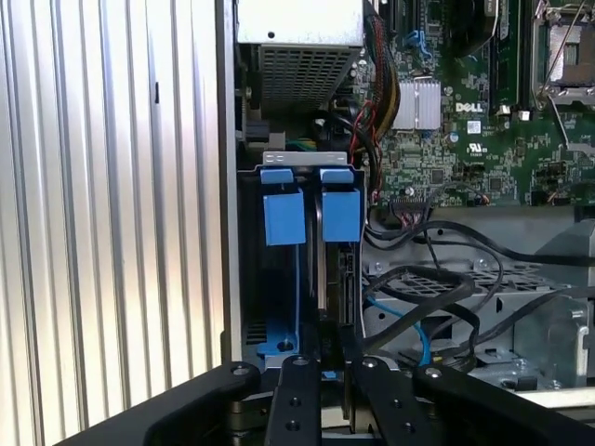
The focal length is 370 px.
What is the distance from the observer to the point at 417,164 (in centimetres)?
33.4

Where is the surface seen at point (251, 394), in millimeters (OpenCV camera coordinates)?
(-13, 46, 101)

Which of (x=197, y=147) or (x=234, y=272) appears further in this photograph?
(x=197, y=147)

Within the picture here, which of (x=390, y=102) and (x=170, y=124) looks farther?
(x=170, y=124)

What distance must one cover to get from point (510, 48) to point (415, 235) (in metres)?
0.181

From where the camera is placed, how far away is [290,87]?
9.49 inches

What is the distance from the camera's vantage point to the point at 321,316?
0.201 m

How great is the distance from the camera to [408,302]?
10.15 inches

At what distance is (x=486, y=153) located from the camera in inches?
13.46

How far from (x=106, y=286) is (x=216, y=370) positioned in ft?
0.890

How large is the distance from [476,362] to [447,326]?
0.031m

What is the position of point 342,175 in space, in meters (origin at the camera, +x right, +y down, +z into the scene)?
(0.023, -0.027, 0.187)

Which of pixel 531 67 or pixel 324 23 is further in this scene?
pixel 531 67

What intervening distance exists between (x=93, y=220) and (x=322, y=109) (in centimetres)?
22.3

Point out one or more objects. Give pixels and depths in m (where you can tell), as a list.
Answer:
- disk (333, 279): 0.200 m
- blue wire (425, 345)

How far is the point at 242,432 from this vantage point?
0.322 ft

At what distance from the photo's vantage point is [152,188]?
0.333 m

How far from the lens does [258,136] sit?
0.202m
